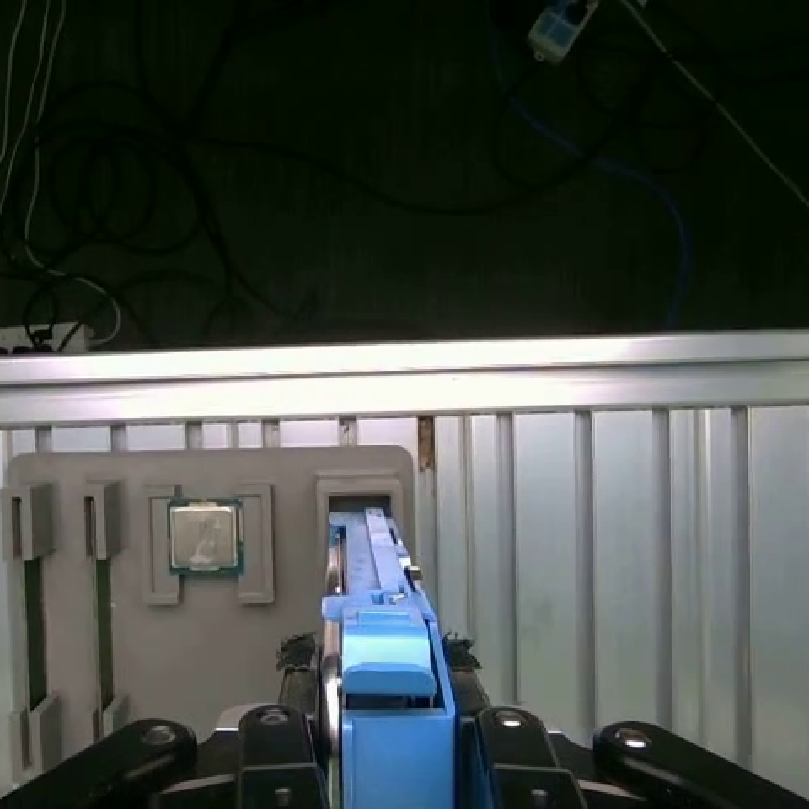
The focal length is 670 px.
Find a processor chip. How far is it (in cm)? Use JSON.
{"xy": [203, 530], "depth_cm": 32.5}
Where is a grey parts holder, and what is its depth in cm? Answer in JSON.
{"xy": [128, 636], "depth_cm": 34.1}
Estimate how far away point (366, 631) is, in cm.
13.6
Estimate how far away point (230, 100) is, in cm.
115.4
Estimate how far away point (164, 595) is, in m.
0.330
